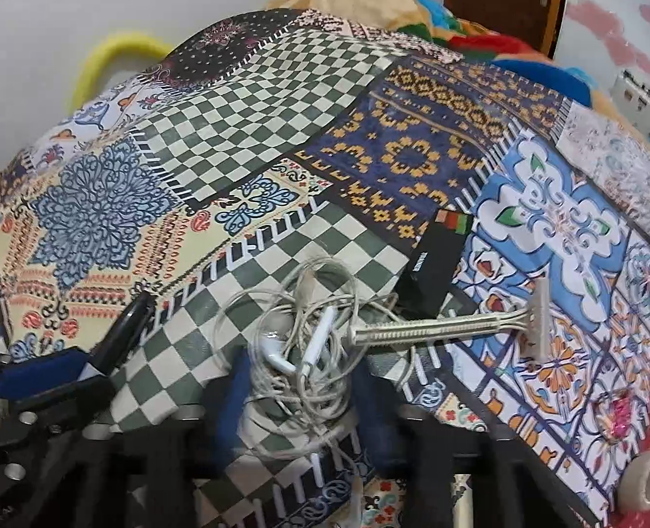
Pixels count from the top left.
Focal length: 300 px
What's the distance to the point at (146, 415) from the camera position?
10.8 cm
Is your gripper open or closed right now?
It's open.
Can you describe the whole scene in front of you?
I'm looking at a surface covered with a patchwork-patterned cloth that mixes checks, florals and tile-like designs. A tangled bundle of white cable with white earbuds lies near the middle, next to a razor and a black rectangular item with a colorful end. Behind it are a bunched-up multicolored cloth, a curved yellow object and a pale wall.
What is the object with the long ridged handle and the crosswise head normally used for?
Shaving hair.
